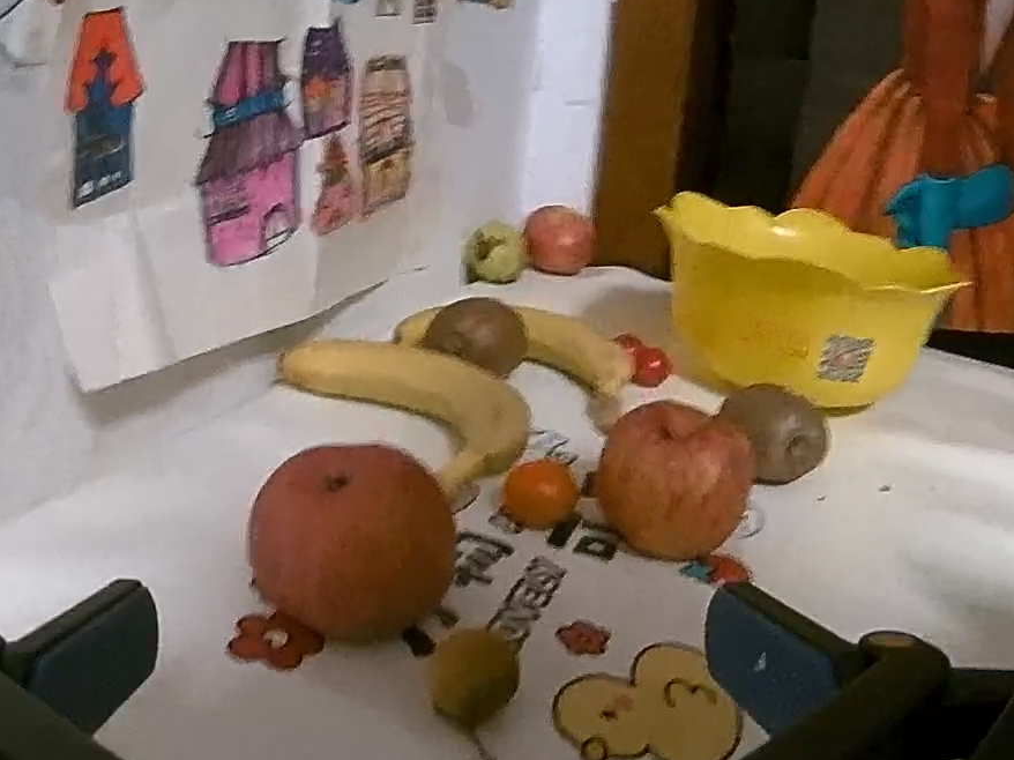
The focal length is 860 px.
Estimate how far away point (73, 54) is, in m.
0.296
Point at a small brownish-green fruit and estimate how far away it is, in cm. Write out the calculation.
Position in the image: (484, 333)
Opposite edges: (436, 314), (527, 349)
Size in pixels = √((527 − 436)² + (349 − 314)²) = 97 px
Actual size ≈ 5.8 cm
Depth = focal length × actual size ÷ size in pixels = 860 × 5.8 ÷ 97 = 51.4 cm
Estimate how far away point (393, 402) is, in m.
0.456
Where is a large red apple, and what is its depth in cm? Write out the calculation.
Position in the image: (350, 541)
Opposite edges: (247, 543), (455, 543)
Size in pixels = 455 − 247 = 208 px
Actual size ≈ 6.7 cm
Depth = focal length × actual size ÷ size in pixels = 860 × 6.7 ÷ 208 = 27.7 cm
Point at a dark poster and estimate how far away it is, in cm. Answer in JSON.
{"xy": [933, 103], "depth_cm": 95.2}
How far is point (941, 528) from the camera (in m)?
0.376
